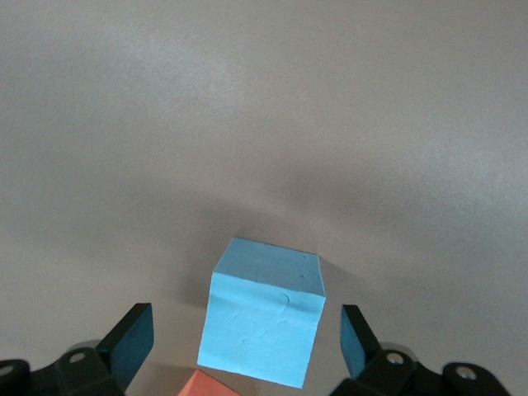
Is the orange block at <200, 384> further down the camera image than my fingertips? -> Yep.
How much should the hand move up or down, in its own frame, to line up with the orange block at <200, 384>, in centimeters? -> Down by 8 cm.
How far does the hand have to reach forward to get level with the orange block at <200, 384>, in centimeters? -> Approx. 7 cm.
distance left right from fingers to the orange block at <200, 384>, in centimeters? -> Left by 4 cm.
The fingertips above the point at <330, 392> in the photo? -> Yep.
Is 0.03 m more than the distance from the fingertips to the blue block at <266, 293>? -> Yep.
